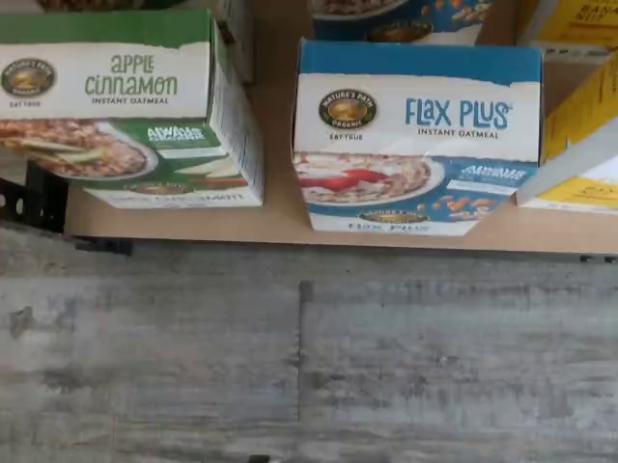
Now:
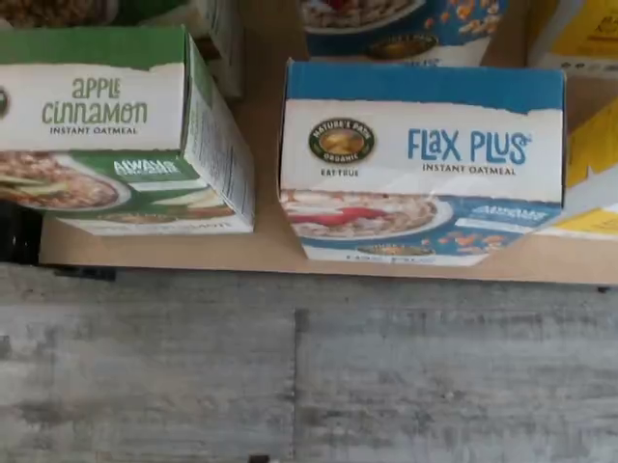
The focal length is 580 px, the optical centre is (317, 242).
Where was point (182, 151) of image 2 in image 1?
[208, 119]
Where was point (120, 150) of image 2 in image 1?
[153, 118]
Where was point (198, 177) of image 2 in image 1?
[219, 144]
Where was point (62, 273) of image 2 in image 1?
[83, 245]
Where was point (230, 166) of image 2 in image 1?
[244, 140]
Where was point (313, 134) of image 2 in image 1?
[322, 103]
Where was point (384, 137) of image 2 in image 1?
[385, 105]
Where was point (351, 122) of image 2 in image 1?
[356, 92]
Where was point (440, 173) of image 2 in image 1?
[433, 136]
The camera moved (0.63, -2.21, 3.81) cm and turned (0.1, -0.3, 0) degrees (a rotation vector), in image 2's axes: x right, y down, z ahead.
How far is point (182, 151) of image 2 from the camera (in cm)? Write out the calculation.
Match in image 1: (208, 119)
Lens distortion: small
With the camera's turn undone = (208, 119) rotated by (-0.1, 0.3, 0) degrees = (211, 120)
Shift in y = 120 - 151 = -31 px
Pixels from centre = 120 - 242 = -122 px
Depth = (focal length × move down - pixels from centre × move ahead) / shift = (580 × (-2.21) - (-122) × 3.81) / (-31) = (-1281.8 - (-464.82)) / (-31) = -816.98 / (-31) = 26.4 cm
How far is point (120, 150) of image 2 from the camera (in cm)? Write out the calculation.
Match in image 1: (153, 118)
Lens distortion: small
With the camera's turn undone = (153, 118) rotated by (-0.1, 0.3, 0) degrees = (156, 119)
Shift in x = 156 - 120 = 36 px
Pixels from centre = 156 - 317 = -161 px
Depth = (focal length × move right - pixels from centre × move ahead) / shift = (580 × 0.63 - (-161) × 3.81) / 36 = (365.4 - (-613.41)) / 36 = 978.81 / 36 = 27.2 cm
